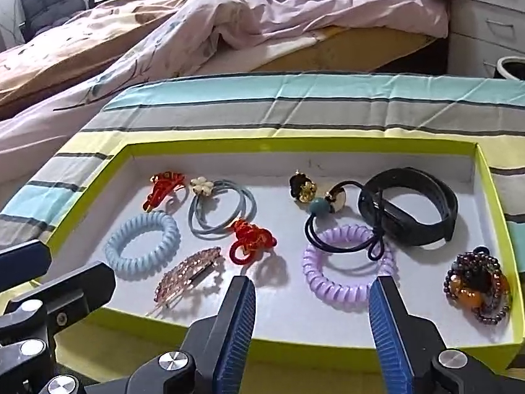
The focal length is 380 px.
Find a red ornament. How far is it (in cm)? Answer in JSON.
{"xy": [251, 239], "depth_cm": 22.5}
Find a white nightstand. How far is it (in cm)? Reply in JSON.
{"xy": [516, 7], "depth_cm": 95.7}
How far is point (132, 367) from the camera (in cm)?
17.8
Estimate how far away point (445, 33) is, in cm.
114.5
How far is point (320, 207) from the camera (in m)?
0.241
